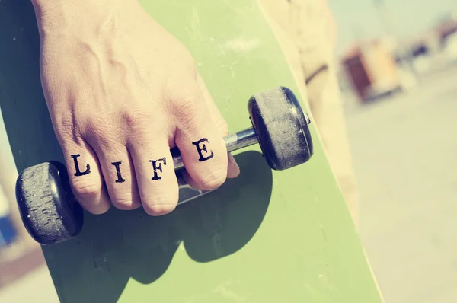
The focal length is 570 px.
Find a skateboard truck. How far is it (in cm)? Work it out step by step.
Pixel: (267, 130)
Edge pixels: (20, 215), (308, 121)
Apparent size = √((308 − 20)² + (215 − 121)²) = 303 px
True size ≈ 19.7 cm
Depth = focal length × true size ÷ apparent size = 570 × 19.7 ÷ 303 = 37.1 cm
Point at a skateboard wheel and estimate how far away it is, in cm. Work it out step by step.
Pixel: (281, 128)
Edge pixels: (266, 91), (295, 165)
Apparent size = √((295 − 266)² + (165 − 91)²) = 79 px
True size ≈ 5.2 cm
Depth = focal length × true size ÷ apparent size = 570 × 5.2 ÷ 79 = 37.5 cm
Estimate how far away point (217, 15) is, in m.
0.463
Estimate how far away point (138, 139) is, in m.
0.346
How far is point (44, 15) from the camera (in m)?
0.377
